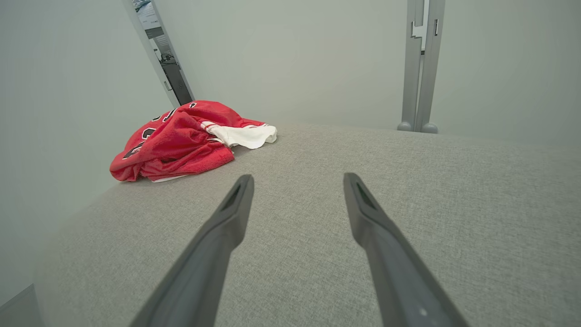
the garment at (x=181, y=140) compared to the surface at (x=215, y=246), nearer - The surface at (x=215, y=246)
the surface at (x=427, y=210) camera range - 218 millimetres
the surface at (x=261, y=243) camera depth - 230 millimetres
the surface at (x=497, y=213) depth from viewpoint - 200 millimetres
